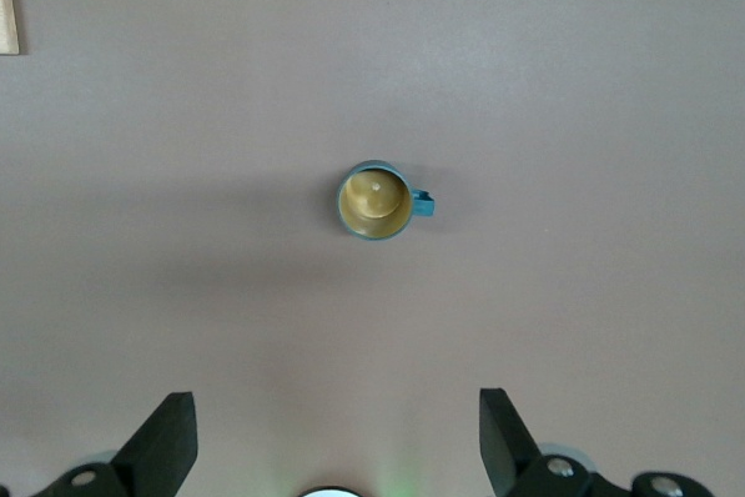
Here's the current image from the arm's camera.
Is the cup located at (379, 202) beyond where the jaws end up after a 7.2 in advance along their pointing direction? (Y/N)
Y.

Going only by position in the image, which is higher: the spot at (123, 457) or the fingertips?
The fingertips.

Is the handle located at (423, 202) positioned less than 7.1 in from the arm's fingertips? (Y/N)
N.

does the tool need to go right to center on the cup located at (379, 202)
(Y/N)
Y.

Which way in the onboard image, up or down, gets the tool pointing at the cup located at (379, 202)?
up

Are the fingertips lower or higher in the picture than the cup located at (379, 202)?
Lower.

